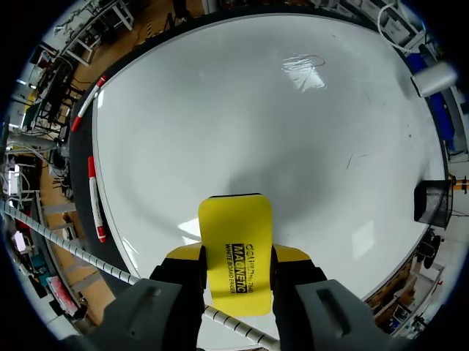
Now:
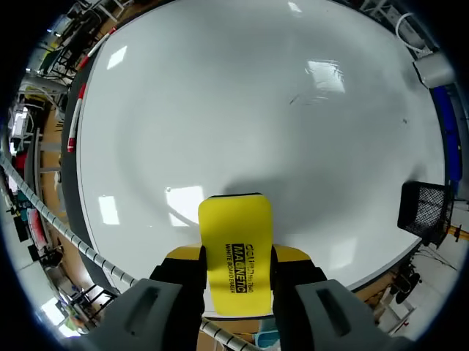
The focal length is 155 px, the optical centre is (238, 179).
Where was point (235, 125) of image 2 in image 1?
[315, 202]
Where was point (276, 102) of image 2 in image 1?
[339, 172]
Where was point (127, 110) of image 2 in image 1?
[188, 201]
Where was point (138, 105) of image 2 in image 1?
[203, 196]
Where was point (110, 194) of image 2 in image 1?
hidden
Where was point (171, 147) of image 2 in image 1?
hidden
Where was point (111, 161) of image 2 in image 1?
hidden
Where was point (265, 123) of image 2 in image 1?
[335, 194]
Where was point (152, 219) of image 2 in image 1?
hidden
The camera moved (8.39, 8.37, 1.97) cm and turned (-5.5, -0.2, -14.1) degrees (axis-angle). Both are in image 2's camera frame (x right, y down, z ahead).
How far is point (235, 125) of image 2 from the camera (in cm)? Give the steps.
Match in image 1: (315, 202)
Lens distortion: too large to triangulate
Depth by eye ≈ 14.1 cm
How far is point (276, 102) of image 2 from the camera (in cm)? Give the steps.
Match in image 1: (339, 172)
Lens distortion: too large to triangulate
Depth by eye ≈ 13.8 cm
